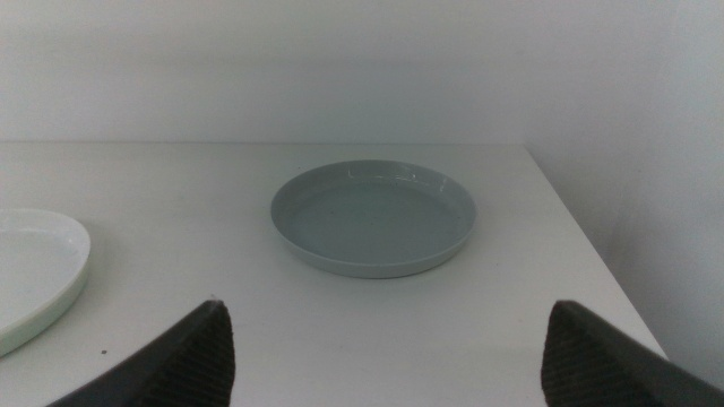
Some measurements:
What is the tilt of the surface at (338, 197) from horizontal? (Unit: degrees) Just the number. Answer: 3
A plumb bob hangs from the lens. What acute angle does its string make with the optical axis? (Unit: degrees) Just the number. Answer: 60
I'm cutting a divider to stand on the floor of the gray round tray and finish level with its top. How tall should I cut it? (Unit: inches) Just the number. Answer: 0.7
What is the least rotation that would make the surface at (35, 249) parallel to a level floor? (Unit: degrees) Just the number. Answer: 4
